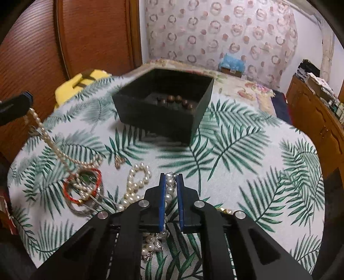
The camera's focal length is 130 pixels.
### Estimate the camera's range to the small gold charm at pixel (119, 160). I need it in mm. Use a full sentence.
The depth of the small gold charm at pixel (119, 160) is 170 mm.

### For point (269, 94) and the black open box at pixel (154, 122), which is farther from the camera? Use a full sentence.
Between point (269, 94) and the black open box at pixel (154, 122), the one lying at greater depth is point (269, 94).

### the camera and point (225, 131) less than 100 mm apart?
nope

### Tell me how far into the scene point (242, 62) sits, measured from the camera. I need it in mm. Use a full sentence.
From where the picture was taken, point (242, 62) is about 1426 mm away.

